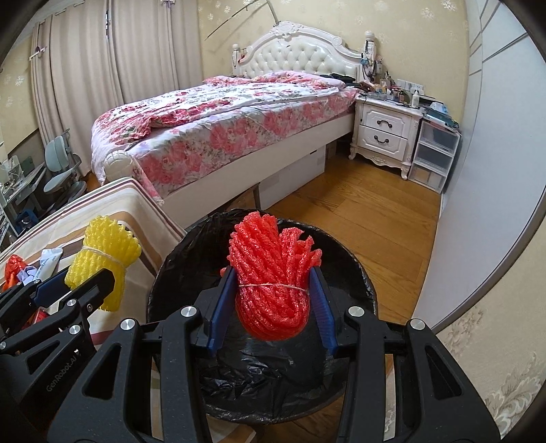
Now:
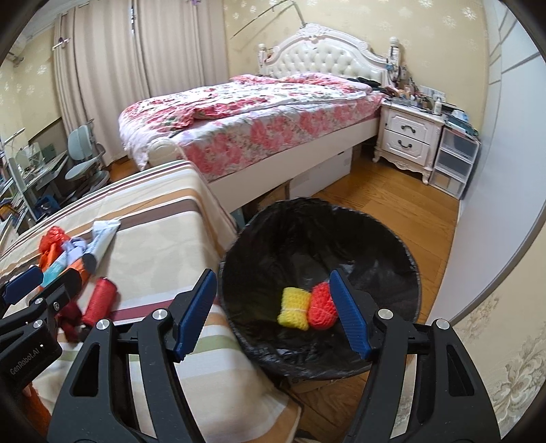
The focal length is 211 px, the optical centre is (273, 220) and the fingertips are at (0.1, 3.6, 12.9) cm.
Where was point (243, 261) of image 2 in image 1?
[178, 282]
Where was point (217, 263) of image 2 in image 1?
[148, 289]
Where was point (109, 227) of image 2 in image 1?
[52, 256]
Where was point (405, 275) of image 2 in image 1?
[361, 300]
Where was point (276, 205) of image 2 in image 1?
[210, 222]
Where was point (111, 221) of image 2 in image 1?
[56, 249]
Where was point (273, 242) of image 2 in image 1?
[213, 258]
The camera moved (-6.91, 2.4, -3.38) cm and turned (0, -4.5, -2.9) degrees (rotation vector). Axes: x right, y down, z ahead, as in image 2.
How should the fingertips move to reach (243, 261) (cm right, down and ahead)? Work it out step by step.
In image 1: (178, 282)
Lens distortion: too large to triangulate
Depth by eye ≈ 30.4 cm
Right of the camera ≈ -4.5 cm
Down from the camera ≈ 6.0 cm
From the fingertips = (right, down, depth) - fingertips = (-4.5, 6.0, 30.4) - (0.1, 3.6, 12.9) = (-4.6, 2.4, 17.5) cm
If I closed now, would that point be between the fingertips? no
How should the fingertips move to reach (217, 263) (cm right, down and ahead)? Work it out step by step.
In image 1: (148, 289)
Lens distortion: too large to triangulate
Depth by eye ≈ 27.1 cm
Right of the camera ≈ -7.5 cm
Down from the camera ≈ 5.8 cm
From the fingertips = (right, down, depth) - fingertips = (-7.5, 5.8, 27.1) - (0.1, 3.6, 12.9) = (-7.6, 2.2, 14.2) cm
If I closed now, would that point be between the fingertips? no
